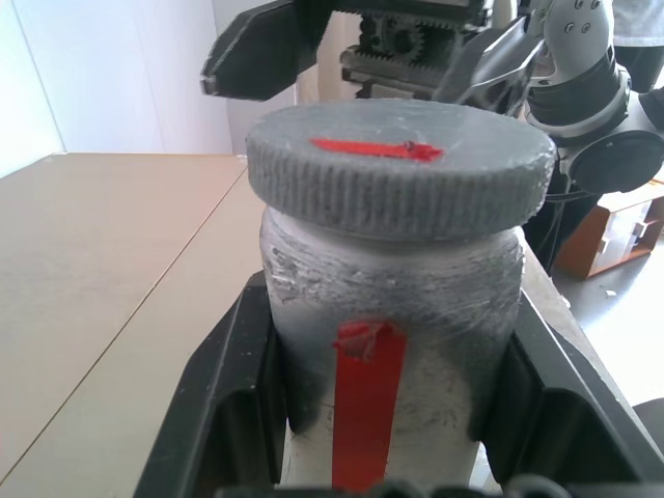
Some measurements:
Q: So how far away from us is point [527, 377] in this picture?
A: 6.1 cm
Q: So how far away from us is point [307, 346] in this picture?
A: 6.3 cm
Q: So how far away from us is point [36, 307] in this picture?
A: 36.2 cm
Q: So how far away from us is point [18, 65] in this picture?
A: 68.6 cm
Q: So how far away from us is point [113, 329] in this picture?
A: 33.7 cm
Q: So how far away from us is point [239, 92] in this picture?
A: 11.9 cm
